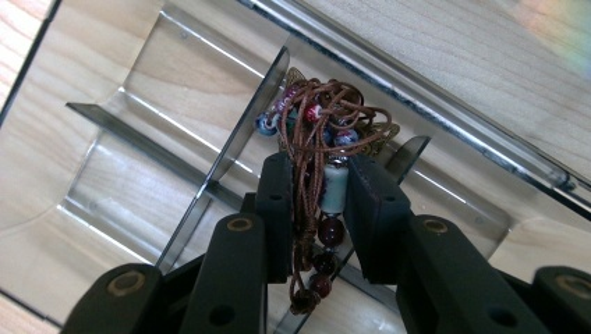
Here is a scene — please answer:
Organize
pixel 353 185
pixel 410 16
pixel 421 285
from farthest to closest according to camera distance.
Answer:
pixel 410 16
pixel 353 185
pixel 421 285

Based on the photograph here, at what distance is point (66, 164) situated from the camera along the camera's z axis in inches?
5.61

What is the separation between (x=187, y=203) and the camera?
140 millimetres

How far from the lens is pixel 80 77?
0.137 metres

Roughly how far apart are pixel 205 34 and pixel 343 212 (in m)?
0.095

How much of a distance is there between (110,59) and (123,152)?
0.138 ft

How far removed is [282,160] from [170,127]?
0.067 meters

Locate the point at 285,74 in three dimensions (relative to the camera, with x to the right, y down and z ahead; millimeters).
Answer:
(-4, -39, 128)

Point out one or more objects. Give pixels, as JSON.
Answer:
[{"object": "clear divided box", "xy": [173, 105]}]

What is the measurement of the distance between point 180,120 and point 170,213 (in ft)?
0.143

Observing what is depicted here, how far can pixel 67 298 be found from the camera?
0.494 ft

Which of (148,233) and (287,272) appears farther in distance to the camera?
(148,233)

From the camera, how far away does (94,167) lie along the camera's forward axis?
141mm

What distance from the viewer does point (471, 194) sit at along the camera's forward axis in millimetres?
131

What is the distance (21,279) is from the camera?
0.151 metres

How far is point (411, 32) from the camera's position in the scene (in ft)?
0.410

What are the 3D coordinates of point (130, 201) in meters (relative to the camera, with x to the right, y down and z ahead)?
(-0.077, 0.016, 0.142)

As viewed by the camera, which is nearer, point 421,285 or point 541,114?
point 421,285
